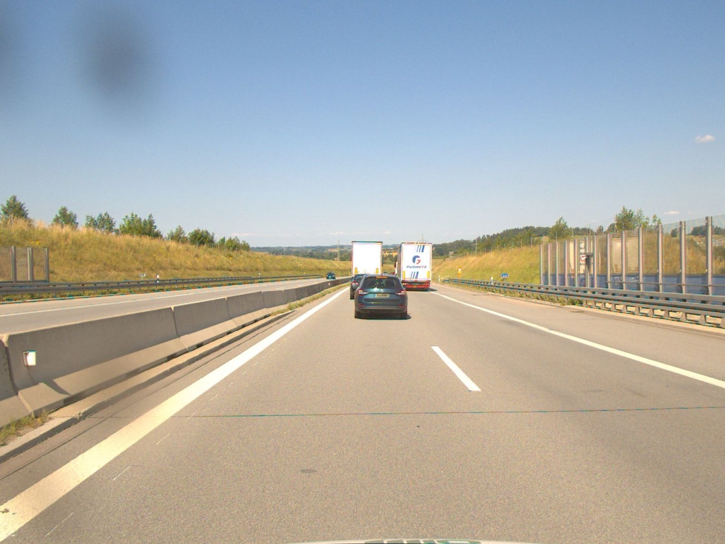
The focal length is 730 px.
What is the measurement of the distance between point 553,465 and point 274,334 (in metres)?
12.5

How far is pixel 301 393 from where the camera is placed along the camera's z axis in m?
9.31

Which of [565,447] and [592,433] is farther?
[592,433]

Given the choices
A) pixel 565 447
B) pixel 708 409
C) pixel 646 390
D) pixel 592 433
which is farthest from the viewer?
pixel 646 390

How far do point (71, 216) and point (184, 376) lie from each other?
6519cm

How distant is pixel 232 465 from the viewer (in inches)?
230

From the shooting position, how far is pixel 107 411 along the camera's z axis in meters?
7.93

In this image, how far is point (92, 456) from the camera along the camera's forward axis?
19.7 feet

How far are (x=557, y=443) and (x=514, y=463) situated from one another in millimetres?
860

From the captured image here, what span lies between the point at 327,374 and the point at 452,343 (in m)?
5.76

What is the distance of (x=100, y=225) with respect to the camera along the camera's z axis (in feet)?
262

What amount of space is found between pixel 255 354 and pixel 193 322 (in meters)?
1.53

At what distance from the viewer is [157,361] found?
36.7 ft

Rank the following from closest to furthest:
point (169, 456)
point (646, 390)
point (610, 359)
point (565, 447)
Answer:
point (169, 456) → point (565, 447) → point (646, 390) → point (610, 359)

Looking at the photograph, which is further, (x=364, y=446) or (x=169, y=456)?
(x=364, y=446)

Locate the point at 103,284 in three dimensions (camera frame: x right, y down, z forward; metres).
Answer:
(-17.13, 0.79, 49.06)

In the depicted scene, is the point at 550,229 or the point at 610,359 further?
the point at 550,229

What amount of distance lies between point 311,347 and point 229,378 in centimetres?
448

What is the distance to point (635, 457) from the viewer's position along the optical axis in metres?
6.20

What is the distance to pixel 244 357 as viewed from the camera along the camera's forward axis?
13103 mm

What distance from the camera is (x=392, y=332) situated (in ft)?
61.0

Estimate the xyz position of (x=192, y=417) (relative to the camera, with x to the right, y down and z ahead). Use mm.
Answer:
(-1757, 1433, 7645)

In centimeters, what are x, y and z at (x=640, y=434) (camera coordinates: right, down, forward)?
(274, 152, 712)
